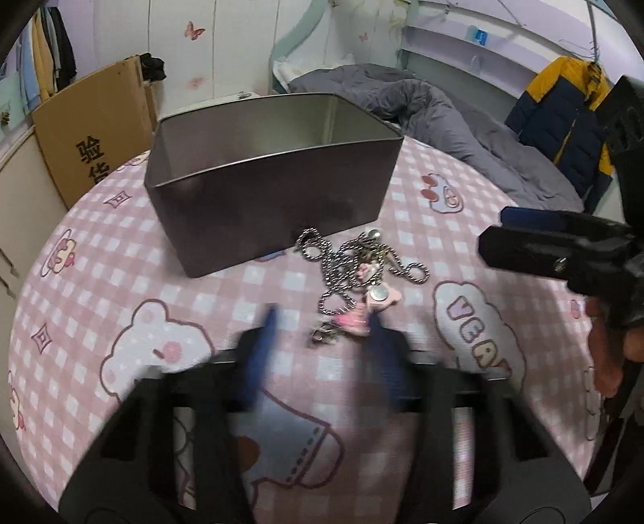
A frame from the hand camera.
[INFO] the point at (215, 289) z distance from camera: 13.1cm
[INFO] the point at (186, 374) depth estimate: 6.6cm
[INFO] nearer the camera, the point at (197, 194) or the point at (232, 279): the point at (197, 194)
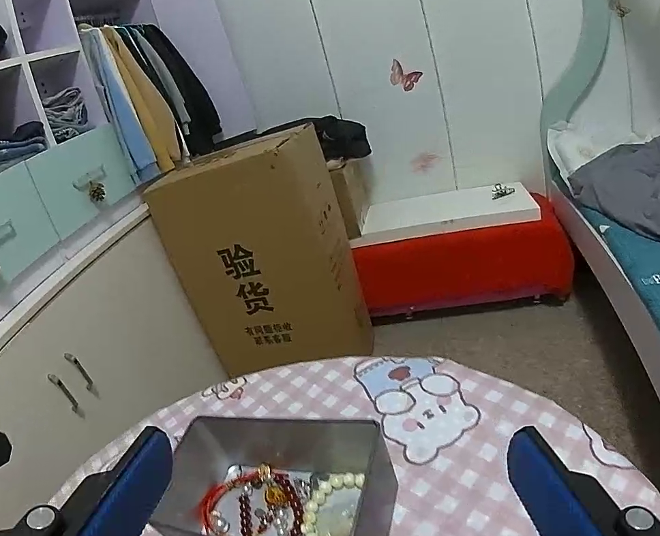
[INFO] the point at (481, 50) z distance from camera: 134.4cm
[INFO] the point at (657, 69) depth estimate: 115.8cm
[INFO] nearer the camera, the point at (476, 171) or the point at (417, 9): the point at (417, 9)
